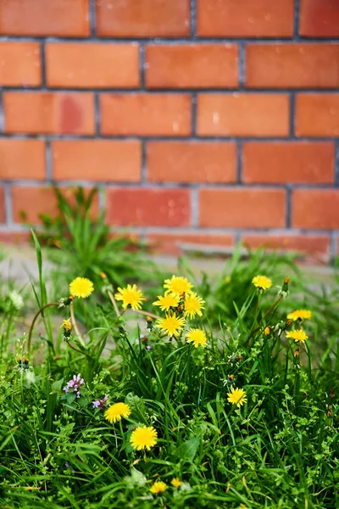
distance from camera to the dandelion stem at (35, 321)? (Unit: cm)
193.7 centimeters

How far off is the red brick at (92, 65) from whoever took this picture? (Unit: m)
2.481 meters

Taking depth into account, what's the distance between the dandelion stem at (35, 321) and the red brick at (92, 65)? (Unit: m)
0.812 meters

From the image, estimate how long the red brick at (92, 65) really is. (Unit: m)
0.228 meters

